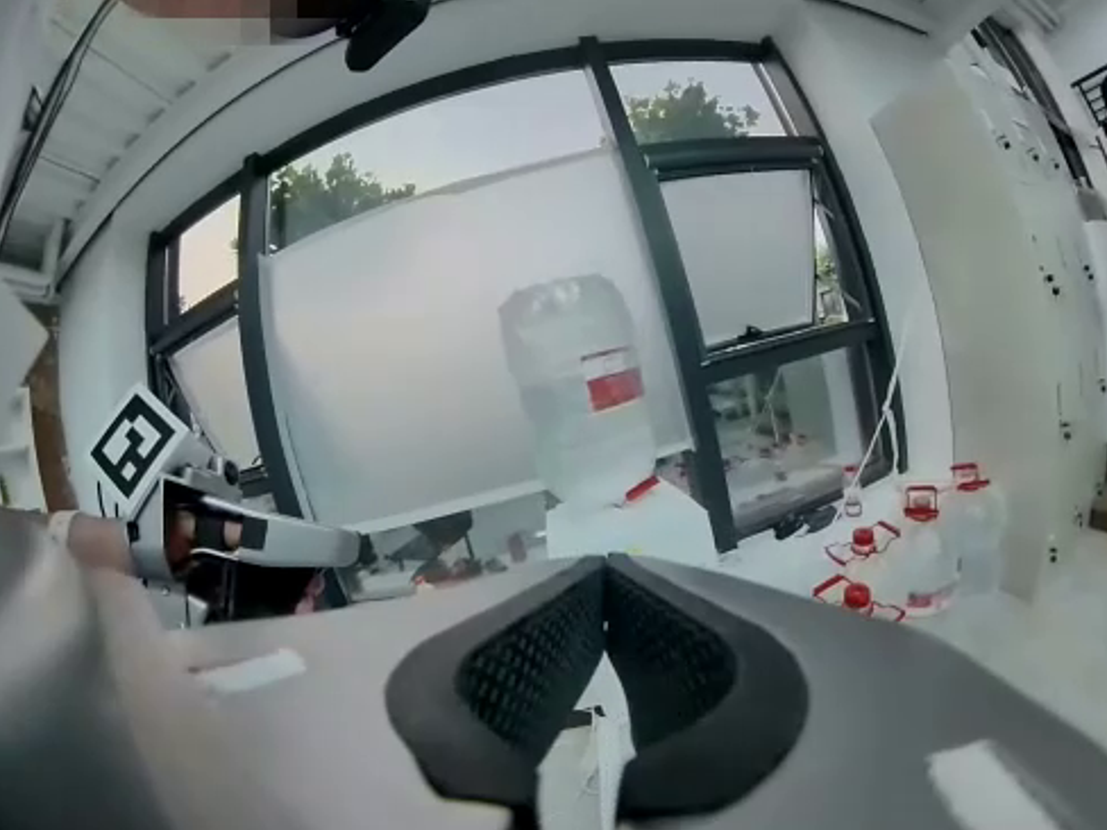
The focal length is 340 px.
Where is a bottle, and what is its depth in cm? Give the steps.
Location: (572, 386)
Opposite edges: (554, 280), (610, 504)
Apparent size = sqrt((610 - 554)**2 + (504 - 280)**2) = 231 px
Physical size ~ 42.5 cm
Distance from the camera = focal length * physical size / apparent size = 340 * 42.5 / 231 = 62.6 cm
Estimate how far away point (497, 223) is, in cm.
117.6
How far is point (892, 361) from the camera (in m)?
1.220
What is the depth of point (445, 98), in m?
1.175
